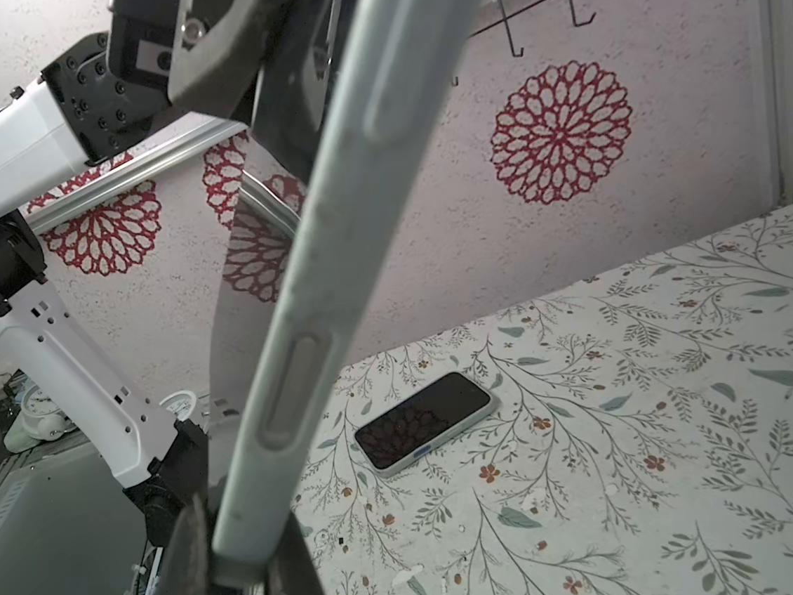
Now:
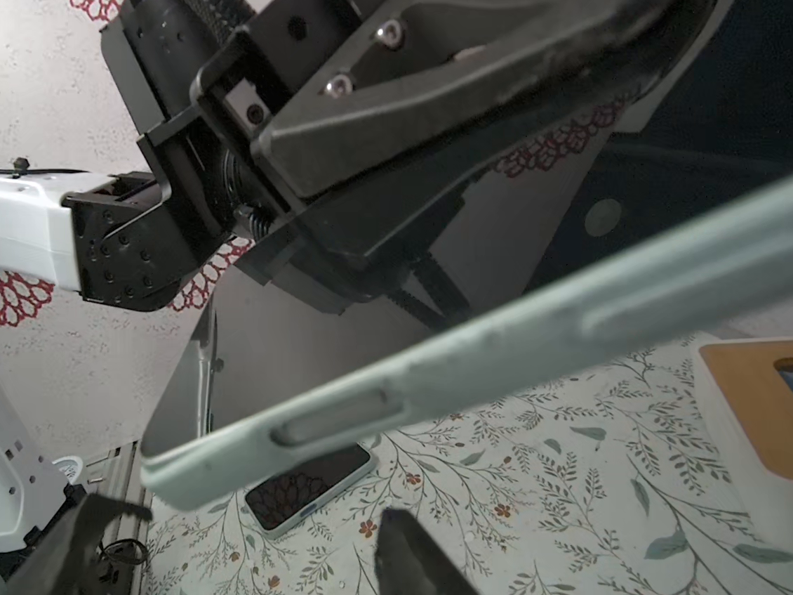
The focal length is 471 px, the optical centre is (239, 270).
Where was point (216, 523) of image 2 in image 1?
[326, 459]
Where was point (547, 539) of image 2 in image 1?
[713, 498]
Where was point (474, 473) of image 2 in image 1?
[617, 420]
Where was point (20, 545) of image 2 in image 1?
[145, 475]
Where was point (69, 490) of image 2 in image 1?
[179, 425]
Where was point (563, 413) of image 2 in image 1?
[740, 352]
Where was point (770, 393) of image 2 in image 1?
out of view
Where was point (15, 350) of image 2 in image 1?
[127, 294]
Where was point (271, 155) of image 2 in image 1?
moved
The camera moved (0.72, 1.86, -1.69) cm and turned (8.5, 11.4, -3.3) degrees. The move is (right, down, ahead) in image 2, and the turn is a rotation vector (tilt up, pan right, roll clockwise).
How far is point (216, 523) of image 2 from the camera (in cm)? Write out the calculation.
In image 1: (326, 459)
Lens distortion: small, but non-square pixels can throw off triangulation
Estimated depth ~ 55.5 cm
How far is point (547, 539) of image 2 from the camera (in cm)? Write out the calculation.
In image 1: (713, 498)
Lens distortion: small, but non-square pixels can throw off triangulation
Estimated depth ~ 40.5 cm
